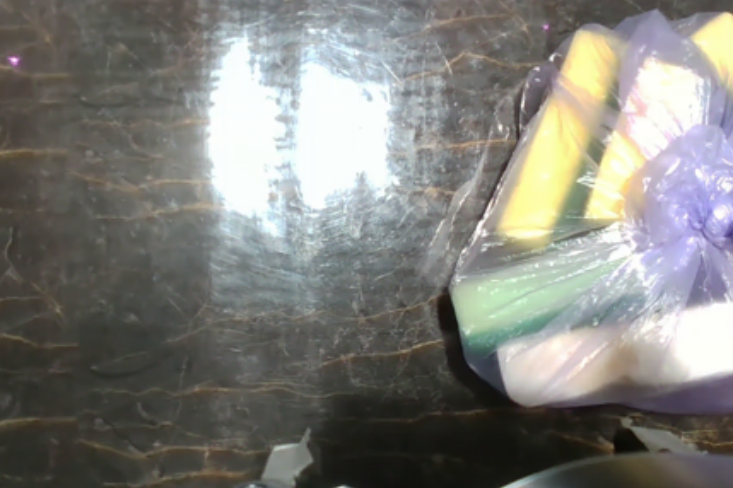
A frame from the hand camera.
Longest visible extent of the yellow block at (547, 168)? Around 100 millimeters.
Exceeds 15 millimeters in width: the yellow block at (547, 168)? Yes.
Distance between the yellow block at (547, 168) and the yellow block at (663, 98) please Around 54 millimeters.
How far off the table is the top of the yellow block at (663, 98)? Around 105 millimeters.
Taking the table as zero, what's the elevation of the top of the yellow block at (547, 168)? Around 89 millimeters.
